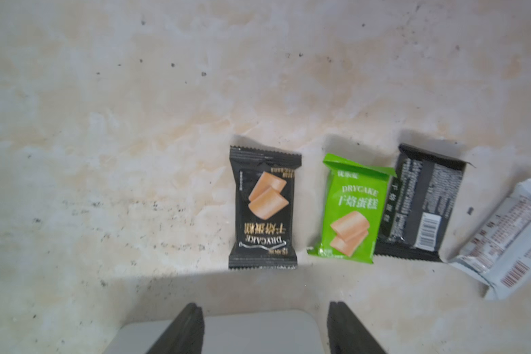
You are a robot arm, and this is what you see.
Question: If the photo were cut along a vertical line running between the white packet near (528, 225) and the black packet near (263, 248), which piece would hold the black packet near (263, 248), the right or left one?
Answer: Left.

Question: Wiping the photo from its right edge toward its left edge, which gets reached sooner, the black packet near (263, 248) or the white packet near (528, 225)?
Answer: The white packet.

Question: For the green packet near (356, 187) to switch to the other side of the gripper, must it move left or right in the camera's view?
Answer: Left.

